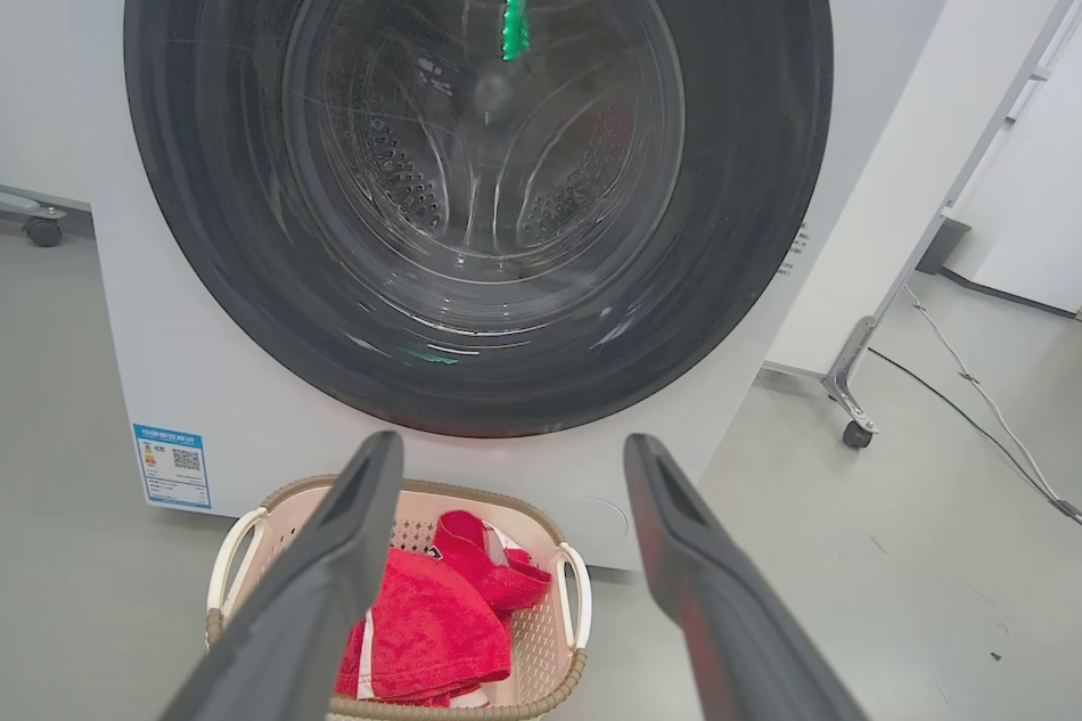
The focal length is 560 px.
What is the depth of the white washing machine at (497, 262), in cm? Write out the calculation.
True size ≈ 47.4 cm
Edges: (101, 262), (781, 262)
Size in the image = 781 - 101 = 680 px
Distance from the camera = focal length · true size / size in the image = 560 · 47.4 / 680 = 39.0 cm
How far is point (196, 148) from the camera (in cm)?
32.4
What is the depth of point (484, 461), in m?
0.511
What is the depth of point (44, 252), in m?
0.803
